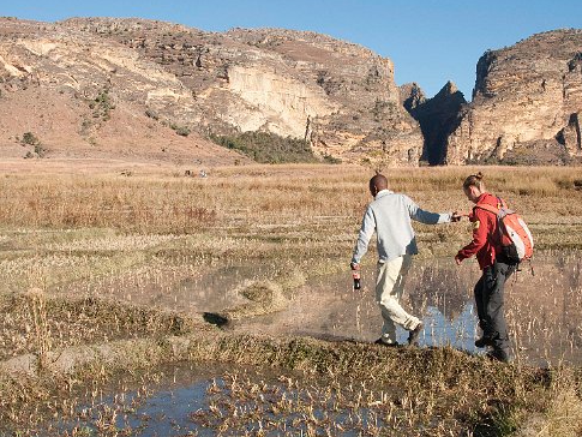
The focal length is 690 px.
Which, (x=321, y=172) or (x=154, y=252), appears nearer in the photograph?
(x=154, y=252)

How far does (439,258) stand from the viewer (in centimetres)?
1654

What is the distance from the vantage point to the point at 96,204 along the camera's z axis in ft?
88.8

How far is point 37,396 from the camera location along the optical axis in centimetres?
731

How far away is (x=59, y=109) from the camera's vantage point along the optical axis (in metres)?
80.9

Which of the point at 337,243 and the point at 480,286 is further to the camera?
the point at 337,243

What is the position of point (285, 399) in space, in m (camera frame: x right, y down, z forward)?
(-0.06, 1.81, 6.83)

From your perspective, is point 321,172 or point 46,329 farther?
point 321,172

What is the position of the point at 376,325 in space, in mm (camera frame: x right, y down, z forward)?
(1249, 1574, 9947)

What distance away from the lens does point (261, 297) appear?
11323 mm

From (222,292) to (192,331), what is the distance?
11.2 ft

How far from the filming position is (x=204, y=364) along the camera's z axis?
333 inches

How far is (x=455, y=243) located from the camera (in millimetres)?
18541

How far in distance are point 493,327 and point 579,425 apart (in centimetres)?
189

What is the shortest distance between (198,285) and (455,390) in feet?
25.1

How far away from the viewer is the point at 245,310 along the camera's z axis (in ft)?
35.5

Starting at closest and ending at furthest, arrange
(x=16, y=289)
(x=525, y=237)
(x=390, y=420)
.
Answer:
(x=390, y=420)
(x=525, y=237)
(x=16, y=289)

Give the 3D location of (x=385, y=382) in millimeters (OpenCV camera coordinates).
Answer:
(1043, 1802, 7449)

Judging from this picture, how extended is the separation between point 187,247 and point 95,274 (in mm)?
3623

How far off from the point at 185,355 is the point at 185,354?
0.05ft

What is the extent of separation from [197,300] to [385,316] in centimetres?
487

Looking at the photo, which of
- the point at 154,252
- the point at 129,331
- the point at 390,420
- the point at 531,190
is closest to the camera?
the point at 390,420

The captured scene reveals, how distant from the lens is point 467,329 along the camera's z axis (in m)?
9.70
